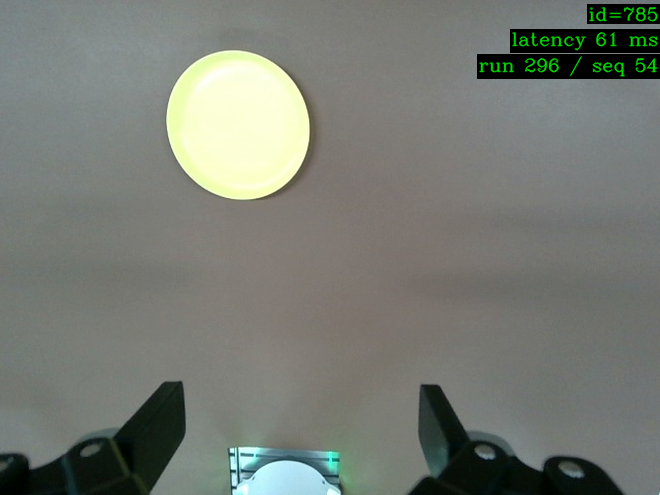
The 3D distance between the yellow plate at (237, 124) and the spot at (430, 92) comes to 10.0 in.
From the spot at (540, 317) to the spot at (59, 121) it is 29.3 in.
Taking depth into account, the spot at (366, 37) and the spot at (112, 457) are 20.1 in apart.
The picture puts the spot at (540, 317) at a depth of 23.9 in.
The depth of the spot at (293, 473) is 26.5 in.
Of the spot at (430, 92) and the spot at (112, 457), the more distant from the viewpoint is the spot at (430, 92).
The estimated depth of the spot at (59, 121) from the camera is 21.0 in.
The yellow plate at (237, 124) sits 20.7 in from the camera.
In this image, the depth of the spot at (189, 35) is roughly 19.6 in.
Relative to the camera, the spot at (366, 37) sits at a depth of 19.4 in.
